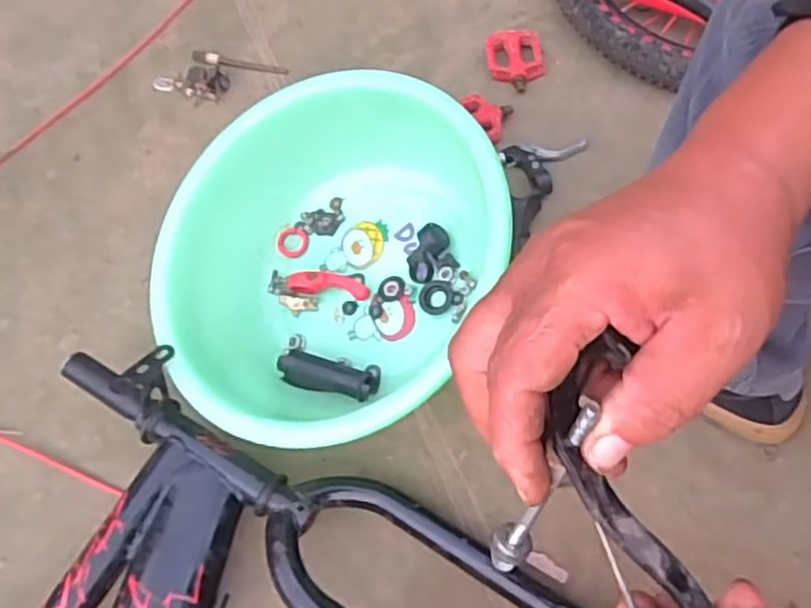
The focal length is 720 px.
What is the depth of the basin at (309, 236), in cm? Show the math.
Edge pixels: (330, 73), (330, 447)
Real span: about 37.2 cm
Apparent span = 447 - 73 = 374 px
Depth = focal length * real span / apparent span = 720 * 37.2 / 374 = 71.6 cm
